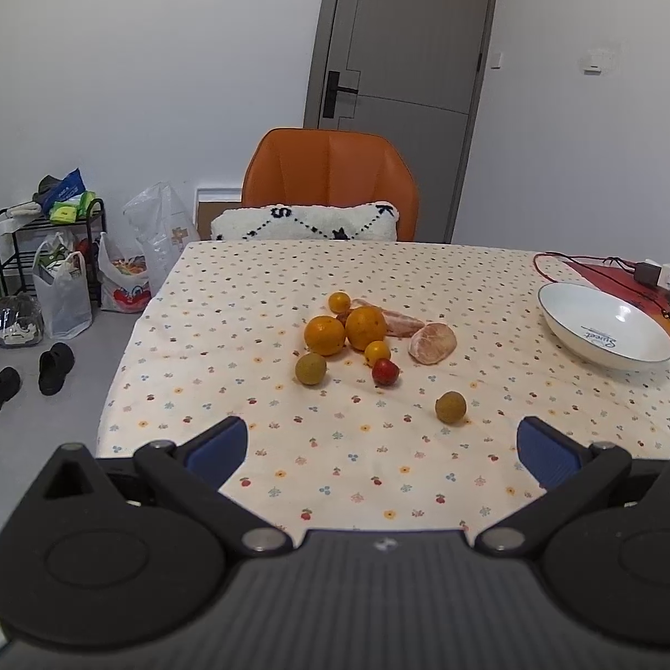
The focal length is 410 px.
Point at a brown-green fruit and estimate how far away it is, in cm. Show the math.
Location: (310, 368)
Endpoints: (302, 384), (318, 355)
Apparent span = sqrt((318 - 302)^2 + (384 - 355)^2) = 33 px
True span: about 2.9 cm
Distance = focal length * true span / apparent span = 410 * 2.9 / 33 = 36.0 cm
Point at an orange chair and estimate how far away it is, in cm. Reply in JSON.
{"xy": [329, 176], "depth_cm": 106.3}
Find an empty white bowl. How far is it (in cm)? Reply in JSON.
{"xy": [607, 333], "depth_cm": 51.7}
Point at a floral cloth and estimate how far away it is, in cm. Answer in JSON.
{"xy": [335, 451], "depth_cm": 28.5}
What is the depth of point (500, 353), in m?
0.441
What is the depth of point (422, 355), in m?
0.396
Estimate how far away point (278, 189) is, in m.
0.967
